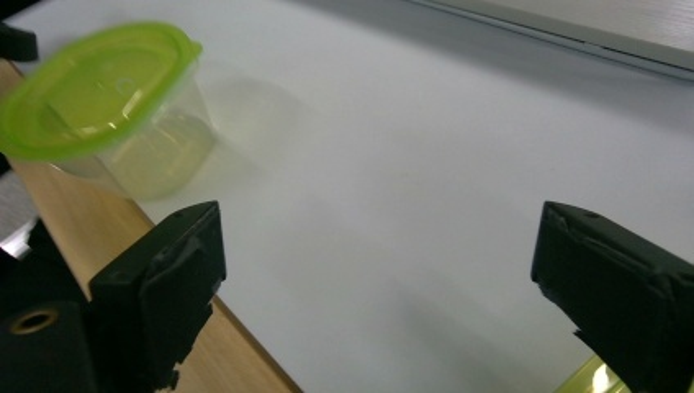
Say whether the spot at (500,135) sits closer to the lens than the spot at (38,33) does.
yes

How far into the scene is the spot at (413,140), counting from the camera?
20.8 cm

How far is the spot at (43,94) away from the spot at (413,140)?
20.3 cm

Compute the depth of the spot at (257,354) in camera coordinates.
17.2 cm

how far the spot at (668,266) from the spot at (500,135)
14.9 cm

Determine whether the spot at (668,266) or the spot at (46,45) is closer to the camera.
the spot at (668,266)

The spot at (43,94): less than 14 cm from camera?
no

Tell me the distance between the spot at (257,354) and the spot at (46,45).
38.3 cm

